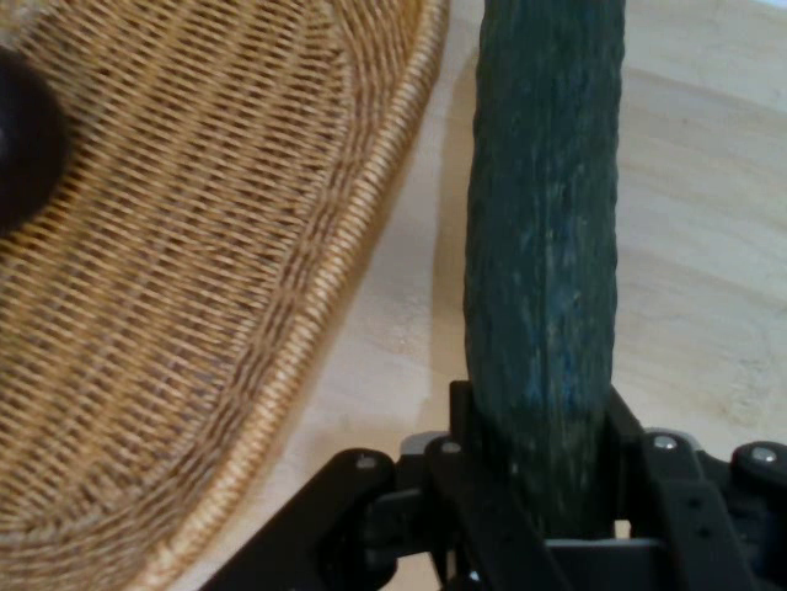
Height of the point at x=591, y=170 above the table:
14 centimeters
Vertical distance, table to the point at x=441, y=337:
0 centimeters
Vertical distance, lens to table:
28 centimeters
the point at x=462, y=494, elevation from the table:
16 centimeters
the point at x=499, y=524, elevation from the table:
17 centimeters
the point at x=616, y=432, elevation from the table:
12 centimeters
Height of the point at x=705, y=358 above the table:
0 centimeters
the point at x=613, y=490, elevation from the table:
12 centimeters
